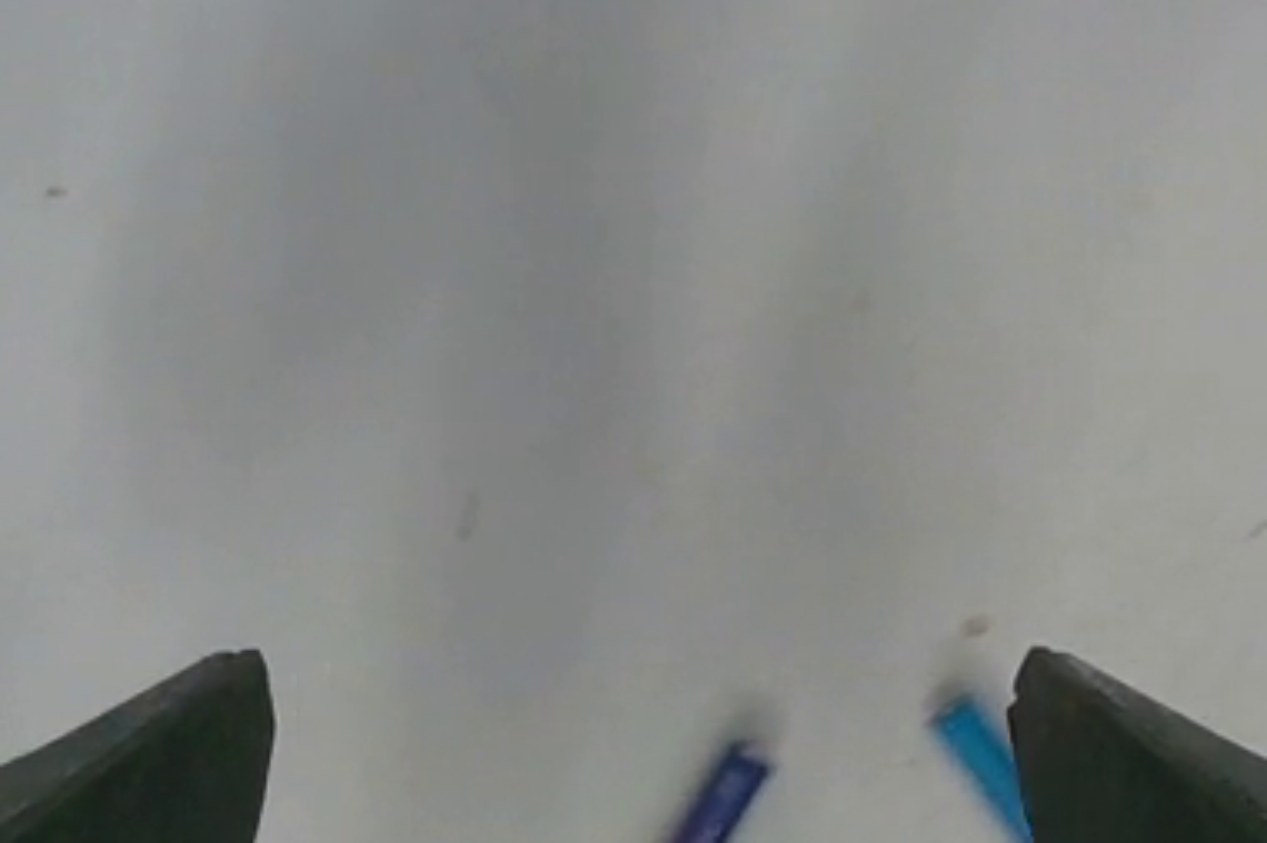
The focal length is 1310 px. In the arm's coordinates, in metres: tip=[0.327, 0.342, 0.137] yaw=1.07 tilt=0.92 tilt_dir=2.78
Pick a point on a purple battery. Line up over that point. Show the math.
Purple battery: pixel (741, 771)
Going straight down, the gripper lands at: (752, 630)
Offset right in the image ≈ -0.002 m
Offset up in the image ≈ -0.028 m
Image right, in the arm's axes = (cos(yaw), sin(yaw)) = (cos(1.07), sin(1.07)) = (0.480, 0.877)
Image up, in the arm's axes = (-sin(yaw), cos(yaw)) = (-0.877, 0.480)
Move = offset right · image right + offset up · image up = -0.002 · (0.480, 0.877) + (-0.028) · (-0.877, 0.480) = (0.024, -0.015) m
Target = tip + move = (0.327, 0.342) + (0.024, -0.015) = (0.351, 0.327) m
Length of the move = √(0.024² + (-0.015)²) = 0.028 m
Lined up to begin with (within 0.02 m)? 0.028 ≥ 0.02, so no
